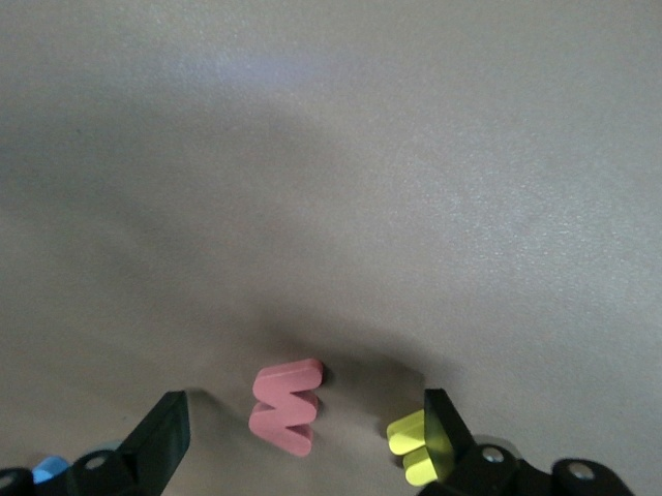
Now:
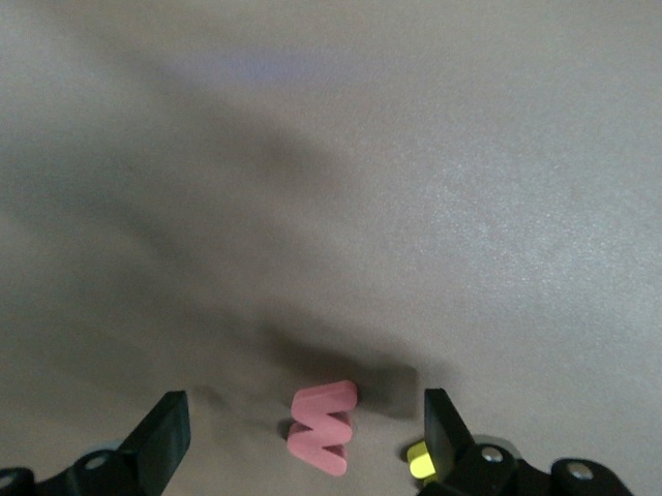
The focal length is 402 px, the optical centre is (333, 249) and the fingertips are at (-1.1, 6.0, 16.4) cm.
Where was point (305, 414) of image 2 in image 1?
[268, 393]
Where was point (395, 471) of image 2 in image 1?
[364, 451]
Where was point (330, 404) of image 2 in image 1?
[293, 383]
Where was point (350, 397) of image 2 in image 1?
[314, 375]
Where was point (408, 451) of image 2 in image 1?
[381, 431]
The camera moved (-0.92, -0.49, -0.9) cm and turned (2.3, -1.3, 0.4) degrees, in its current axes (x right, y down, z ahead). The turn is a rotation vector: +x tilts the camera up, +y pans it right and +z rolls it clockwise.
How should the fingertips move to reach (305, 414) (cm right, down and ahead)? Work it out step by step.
Match in image 1: (268, 393)
Lens distortion: small
Corrected for the turn = (268, 393) rotated by (-2.3, 1.3, -0.4) degrees = (277, 411)
Parallax in x = 277 - 305 = -28 px
Pixels from centre = 277 - 333 = -56 px
Depth = (focal length * move right - pixels from centre * move ahead) / parallax = (402 * (-0.92) - (-56) * (-0.9)) / (-28) = (-369.84 - 50.4) / (-28) = -420.24 / (-28) = 15.0 cm
Right of the camera = (x - centre x) * depth / focal length = (305 - 333) * 15.0 / 402 = -1.0 cm
Down from the camera = (y - centre y) * depth / focal length = (414 - 249) * 15.0 / 402 = 6.2 cm
Offset = (right, down, depth) - fingertips = (-1.0, 6.2, 15.0) - (-1.1, 6.0, 16.4) = (0.1, 0.2, -1.4) cm
Between the fingers? yes
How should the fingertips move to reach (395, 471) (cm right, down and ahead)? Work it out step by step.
Match in image 1: (364, 451)
Lens distortion: small
Corrected for the turn = (364, 451) rotated by (-2.3, 1.3, -0.4) degrees = (375, 472)
Parallax in x = 375 - 395 = -20 px
Pixels from centre = 375 - 333 = 42 px
Depth = (focal length * move right - pixels from centre * move ahead) / parallax = (402 * (-0.92) - 42 * (-0.9)) / (-20) = (-369.84 - (-37.8)) / (-20) = -332.04 / (-20) = 16.6 cm
Right of the camera = (x - centre x) * depth / focal length = (395 - 333) * 16.6 / 402 = 2.6 cm
Down from the camera = (y - centre y) * depth / focal length = (471 - 249) * 16.6 / 402 = 9.2 cm
Offset = (right, down, depth) - fingertips = (2.6, 9.2, 16.6) - (-1.1, 6.0, 16.4) = (3.7, 3.2, 0.2) cm
Between the fingers? no
